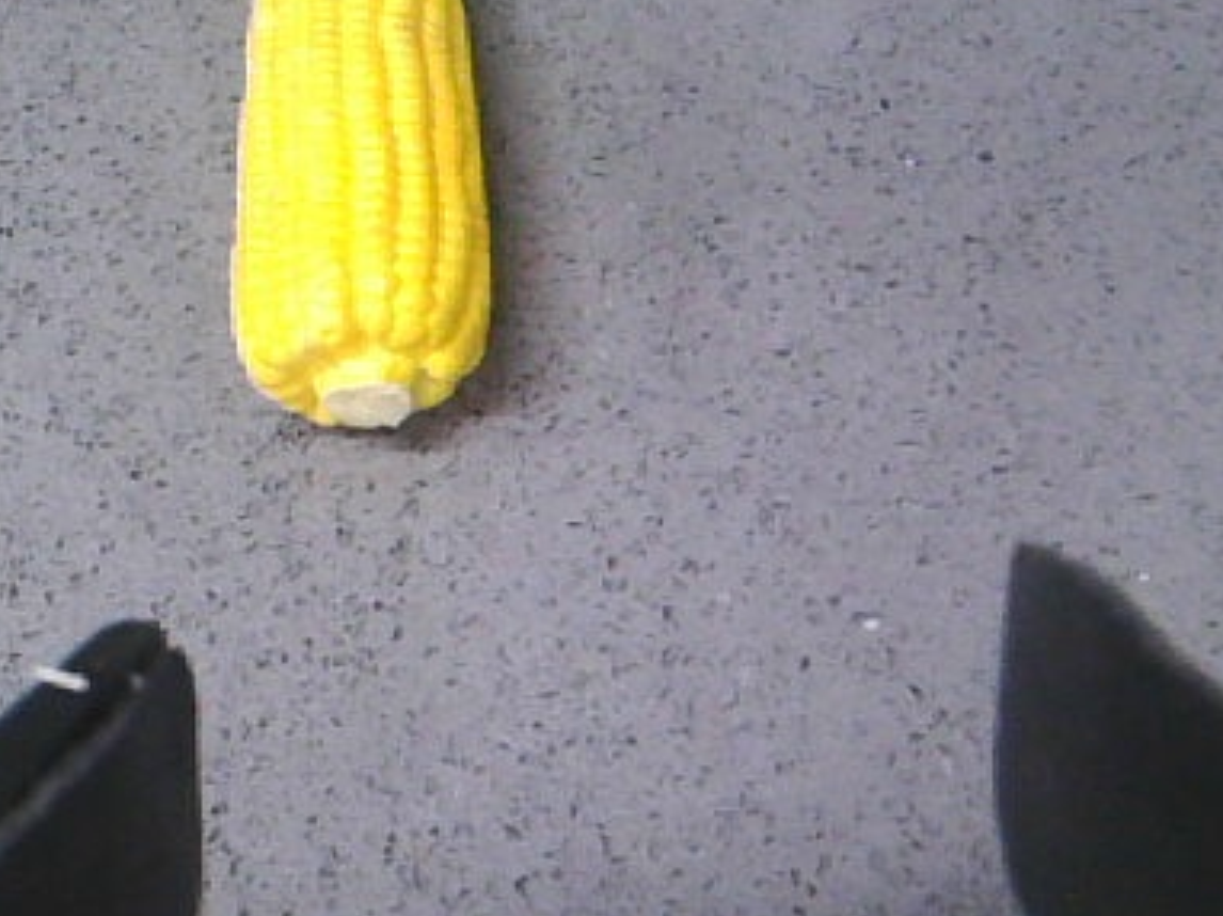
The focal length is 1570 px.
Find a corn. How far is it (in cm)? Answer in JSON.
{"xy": [363, 280], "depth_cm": 29.6}
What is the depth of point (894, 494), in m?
0.315
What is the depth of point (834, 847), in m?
0.277
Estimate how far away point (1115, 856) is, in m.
0.096
